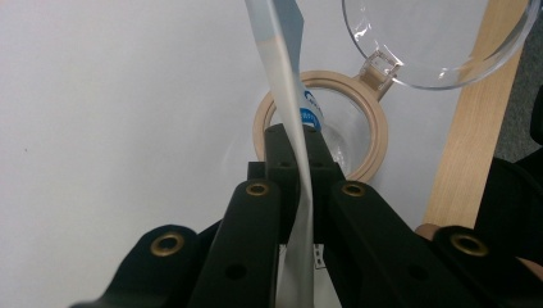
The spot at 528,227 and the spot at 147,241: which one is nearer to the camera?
spot at 147,241
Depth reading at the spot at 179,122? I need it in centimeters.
27.1
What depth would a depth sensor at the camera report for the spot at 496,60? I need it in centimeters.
11.2
